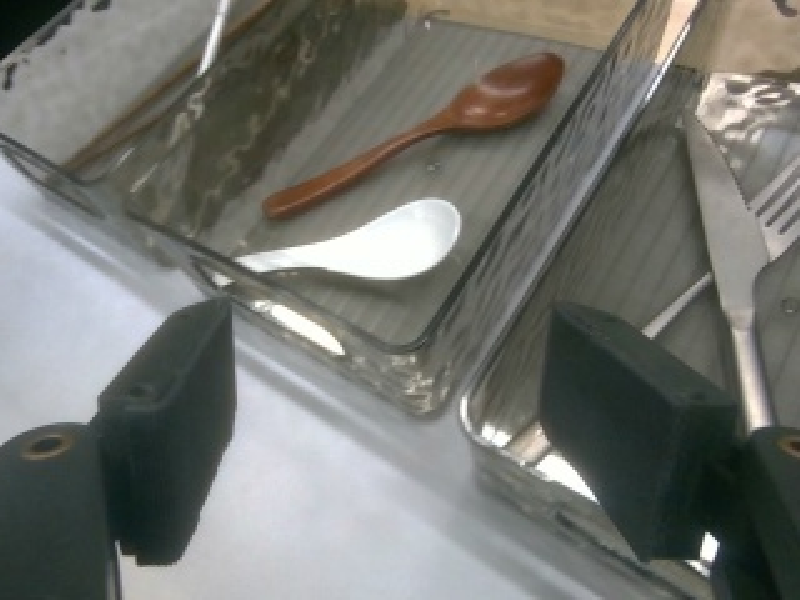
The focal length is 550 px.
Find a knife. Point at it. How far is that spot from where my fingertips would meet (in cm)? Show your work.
Where the fingertips would meet: at (382, 332), depth: about 11.2 cm
Knife: at (738, 256), depth: about 23.3 cm
Ahead = object depth - fingertip depth = 23.3 - 11.2 = 12.1 cm
Right of the fingertips: about 16.4 cm
Down from the fingertips: about -2.6 cm
Total distance = sqrt(ahead^2 + right^2 + down^2) = sqrt(12.1^2 + 16.4^2 + (-2.6)^2) = 20.5 cm
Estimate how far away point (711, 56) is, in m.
0.29
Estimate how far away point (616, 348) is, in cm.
7.9
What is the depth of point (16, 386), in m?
0.30
